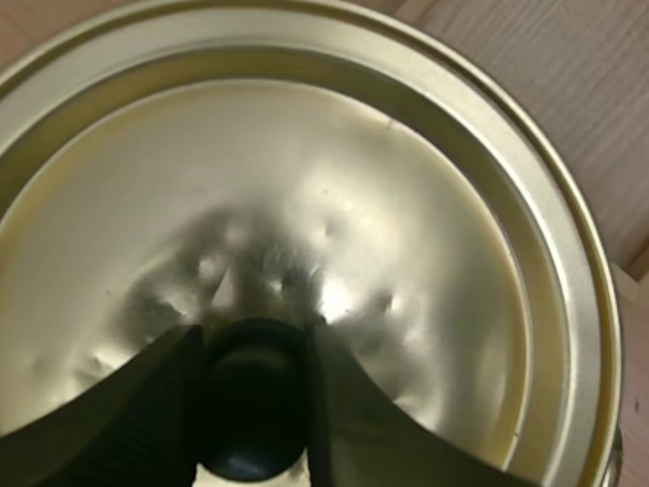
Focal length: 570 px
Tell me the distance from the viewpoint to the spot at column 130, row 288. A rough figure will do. 15 cm
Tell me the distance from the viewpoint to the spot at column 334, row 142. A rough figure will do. 14 cm
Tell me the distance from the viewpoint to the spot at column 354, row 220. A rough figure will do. 15 cm
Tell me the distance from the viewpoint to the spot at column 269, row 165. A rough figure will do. 14 cm
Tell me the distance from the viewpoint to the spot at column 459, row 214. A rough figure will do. 15 cm
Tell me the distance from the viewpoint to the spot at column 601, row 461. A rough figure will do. 15 cm
